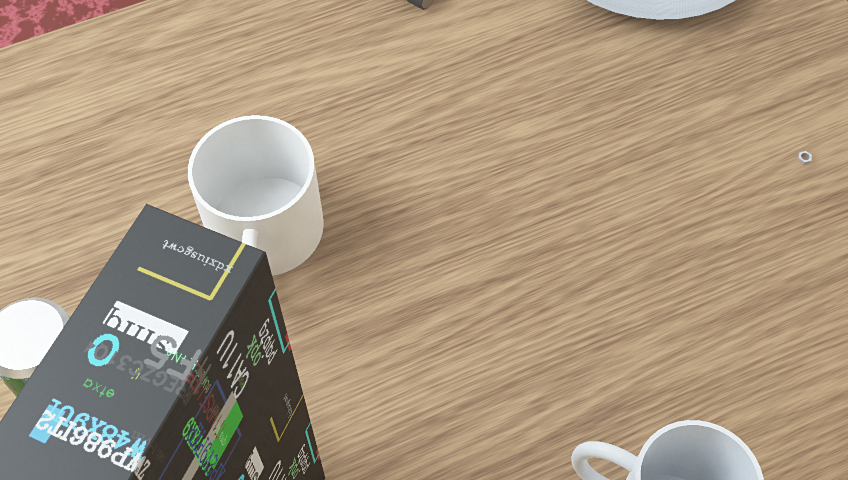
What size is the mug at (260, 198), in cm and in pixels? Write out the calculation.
Actual span ≈ 11.7 cm
Opposite edges: (234, 119), (285, 271)
Span in the image = √((285 − 234)² + (271 − 119)²) = 160 px
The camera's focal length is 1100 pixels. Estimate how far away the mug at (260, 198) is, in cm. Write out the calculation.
Depth = focal length × actual span ÷ span in the image = 1100 × 11.7 ÷ 160 = 80.4 cm
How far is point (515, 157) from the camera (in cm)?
87.4
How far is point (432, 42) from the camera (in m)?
0.932
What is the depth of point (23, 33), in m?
1.870
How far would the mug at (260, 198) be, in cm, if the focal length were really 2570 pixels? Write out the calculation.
Depth = focal length × actual span ÷ span in the image = 2570 × 11.7 ÷ 160 = 187.9 cm
